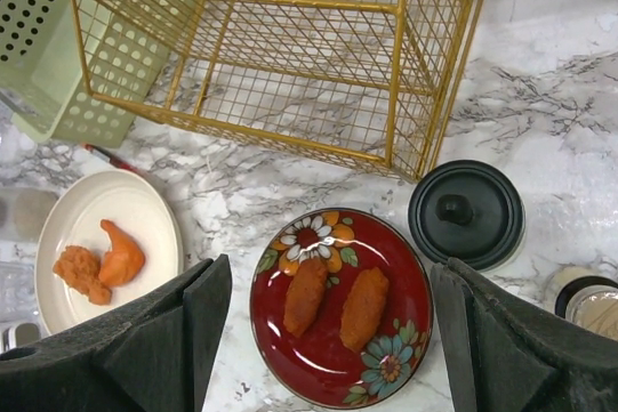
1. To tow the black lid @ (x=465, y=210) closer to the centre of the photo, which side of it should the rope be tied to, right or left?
left
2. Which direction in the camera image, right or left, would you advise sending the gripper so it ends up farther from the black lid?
left
